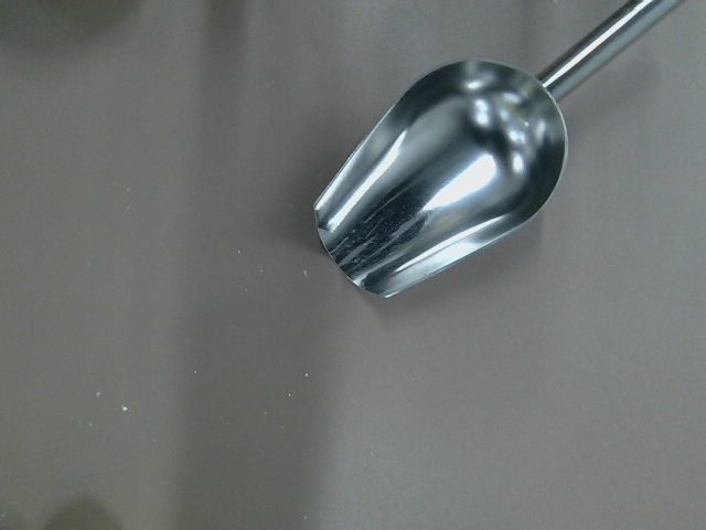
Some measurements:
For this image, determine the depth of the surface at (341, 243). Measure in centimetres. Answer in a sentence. The surface at (341, 243) has a depth from the camera of 30 centimetres.
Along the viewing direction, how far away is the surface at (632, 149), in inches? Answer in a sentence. The surface at (632, 149) has a depth from the camera of 12 inches.
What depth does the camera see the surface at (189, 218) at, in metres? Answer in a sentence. The estimated depth of the surface at (189, 218) from the camera is 0.32 metres.
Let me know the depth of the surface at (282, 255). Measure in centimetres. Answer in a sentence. The depth of the surface at (282, 255) is 32 centimetres.
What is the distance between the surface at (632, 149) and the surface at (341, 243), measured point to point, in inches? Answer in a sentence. The surface at (632, 149) and the surface at (341, 243) sit about 7 inches from each other.
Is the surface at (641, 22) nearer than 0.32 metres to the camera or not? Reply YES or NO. YES
